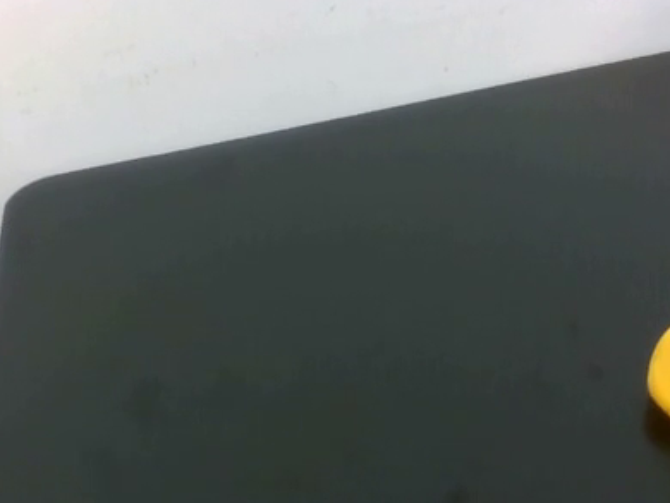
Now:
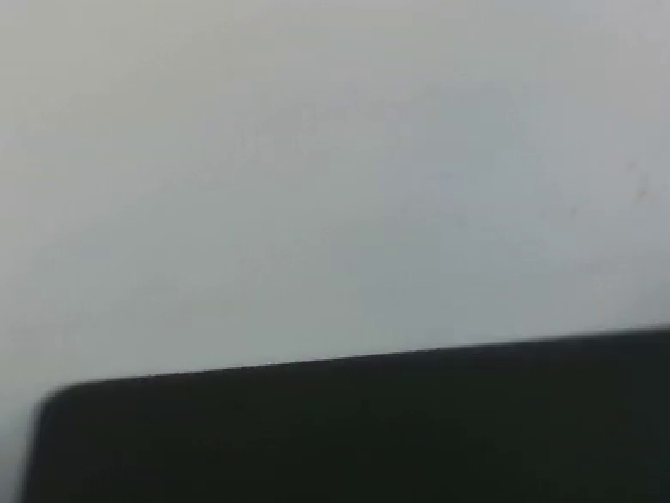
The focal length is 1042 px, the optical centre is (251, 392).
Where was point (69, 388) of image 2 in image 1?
[40, 182]
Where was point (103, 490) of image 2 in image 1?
[81, 271]
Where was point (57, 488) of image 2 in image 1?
[30, 274]
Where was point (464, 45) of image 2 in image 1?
out of view
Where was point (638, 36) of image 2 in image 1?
out of view
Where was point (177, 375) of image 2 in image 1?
[153, 152]
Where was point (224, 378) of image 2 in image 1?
[204, 150]
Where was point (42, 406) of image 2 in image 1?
[12, 204]
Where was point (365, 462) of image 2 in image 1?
[364, 213]
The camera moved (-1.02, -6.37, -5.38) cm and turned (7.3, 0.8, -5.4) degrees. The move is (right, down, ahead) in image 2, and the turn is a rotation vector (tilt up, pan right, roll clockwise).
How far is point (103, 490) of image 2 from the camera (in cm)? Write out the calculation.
In image 1: (81, 271)
Lens distortion: small
Without the rotation = (81, 271) rotated by (-7.3, -0.8, 5.4) degrees = (73, 388)
Parallax in y = 388 − 490 = -102 px
Pixels from centre = 388 − 392 = -4 px
Depth = (focal length × move down − pixels from centre × move ahead) ÷ parallax = (1042 × (-6.37) − (-4) × (-5.38)) ÷ (-102) = (-6637.54 − 21.52) ÷ (-102) = -6659.06 ÷ (-102) = 65.3 cm
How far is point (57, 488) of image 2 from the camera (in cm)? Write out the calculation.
In image 1: (30, 274)
Lens distortion: small
Without the rotation = (30, 274) rotated by (-7.3, -0.8, 5.4) degrees = (22, 386)
Parallax in y = 386 − 488 = -102 px
Pixels from centre = 386 − 392 = -6 px
Depth = (focal length × move down − pixels from centre × move ahead) ÷ parallax = (1042 × (-6.37) − (-6) × (-5.38)) ÷ (-102) = (-6637.54 − 32.28) ÷ (-102) = -6669.82 ÷ (-102) = 65.4 cm
